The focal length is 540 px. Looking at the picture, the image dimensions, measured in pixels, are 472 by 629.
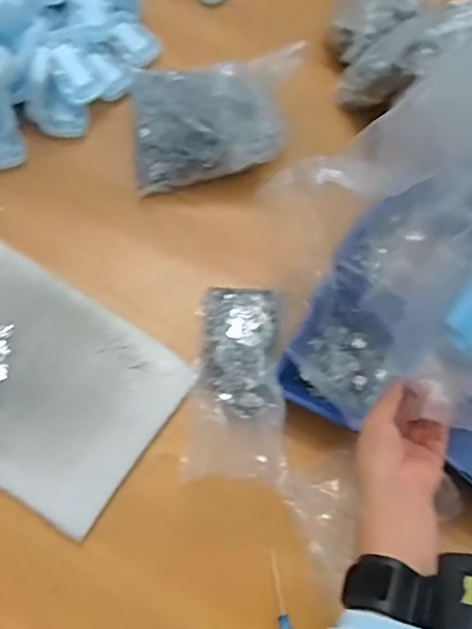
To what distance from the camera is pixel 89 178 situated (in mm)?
665

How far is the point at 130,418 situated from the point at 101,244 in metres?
0.213

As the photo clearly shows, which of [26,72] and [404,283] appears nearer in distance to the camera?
[404,283]

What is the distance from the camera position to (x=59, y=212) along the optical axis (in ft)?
2.121

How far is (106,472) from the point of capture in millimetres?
518

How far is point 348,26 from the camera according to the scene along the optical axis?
28.35 inches

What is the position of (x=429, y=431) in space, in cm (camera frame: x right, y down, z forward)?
(16.3, 9.9, 45.1)

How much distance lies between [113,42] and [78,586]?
653 millimetres

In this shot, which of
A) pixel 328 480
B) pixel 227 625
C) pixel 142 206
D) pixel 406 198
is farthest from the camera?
pixel 142 206

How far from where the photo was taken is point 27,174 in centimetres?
65.8

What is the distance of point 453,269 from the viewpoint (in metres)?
0.577

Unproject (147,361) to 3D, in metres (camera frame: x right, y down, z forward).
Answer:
(-0.093, 0.050, 0.564)

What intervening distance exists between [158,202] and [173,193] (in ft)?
0.071

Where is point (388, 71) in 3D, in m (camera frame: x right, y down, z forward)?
(0.170, -0.271, 0.623)

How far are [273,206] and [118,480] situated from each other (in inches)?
14.09

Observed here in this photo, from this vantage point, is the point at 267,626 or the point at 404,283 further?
the point at 404,283

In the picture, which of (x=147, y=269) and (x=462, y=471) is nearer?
(x=462, y=471)

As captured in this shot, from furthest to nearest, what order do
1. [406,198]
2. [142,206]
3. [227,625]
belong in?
[142,206], [406,198], [227,625]

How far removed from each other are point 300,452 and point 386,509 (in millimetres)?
165

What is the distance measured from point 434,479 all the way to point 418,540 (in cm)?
6.4

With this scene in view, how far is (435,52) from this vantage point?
57.5cm

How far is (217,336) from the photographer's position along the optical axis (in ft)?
1.814

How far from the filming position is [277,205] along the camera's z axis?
0.654 meters
